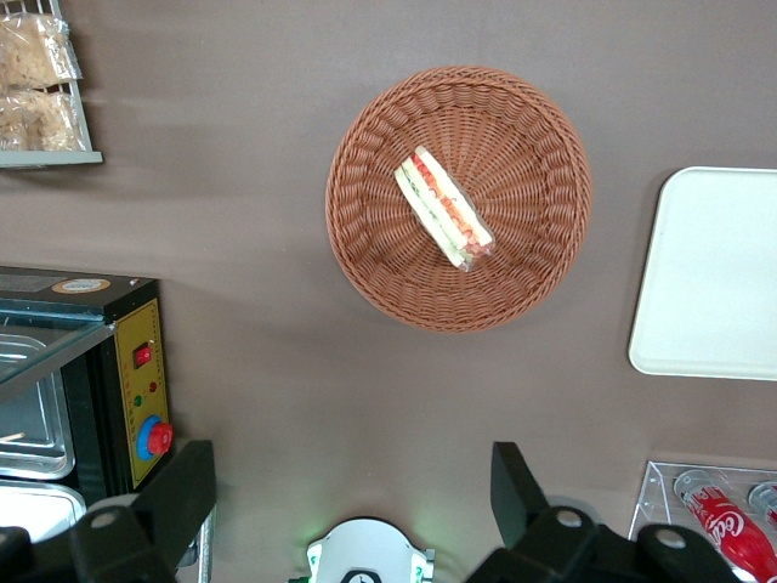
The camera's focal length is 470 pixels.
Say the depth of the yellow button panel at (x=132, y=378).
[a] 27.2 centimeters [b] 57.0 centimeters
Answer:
b
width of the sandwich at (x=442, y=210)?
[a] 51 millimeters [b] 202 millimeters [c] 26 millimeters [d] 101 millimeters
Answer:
a
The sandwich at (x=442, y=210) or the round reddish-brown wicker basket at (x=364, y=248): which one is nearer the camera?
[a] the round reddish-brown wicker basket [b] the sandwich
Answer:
b
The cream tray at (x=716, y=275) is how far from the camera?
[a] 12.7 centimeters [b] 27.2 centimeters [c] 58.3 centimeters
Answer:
c
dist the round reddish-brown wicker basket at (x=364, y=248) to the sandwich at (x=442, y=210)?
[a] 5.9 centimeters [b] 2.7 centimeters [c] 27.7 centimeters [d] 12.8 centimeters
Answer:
d
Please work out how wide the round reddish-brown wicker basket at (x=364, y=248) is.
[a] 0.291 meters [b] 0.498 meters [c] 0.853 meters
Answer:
a
